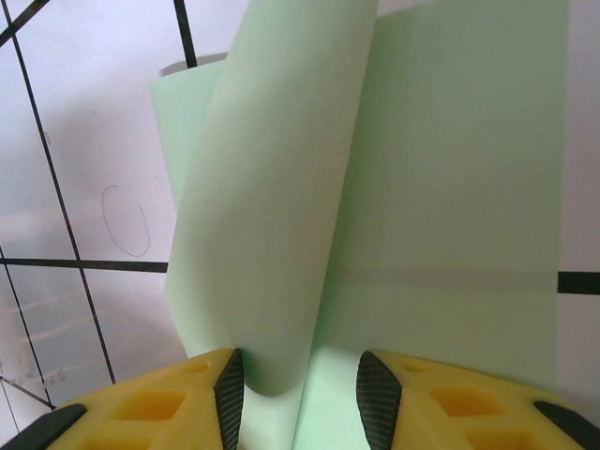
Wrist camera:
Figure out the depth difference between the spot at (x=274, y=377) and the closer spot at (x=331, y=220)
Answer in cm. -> 2.2 cm
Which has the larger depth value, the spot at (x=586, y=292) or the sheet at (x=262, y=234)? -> The sheet at (x=262, y=234)
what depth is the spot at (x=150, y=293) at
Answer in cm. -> 13.7 cm
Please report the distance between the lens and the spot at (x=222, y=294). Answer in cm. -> 10.9 cm
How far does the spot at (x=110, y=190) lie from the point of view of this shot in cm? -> 13.5 cm
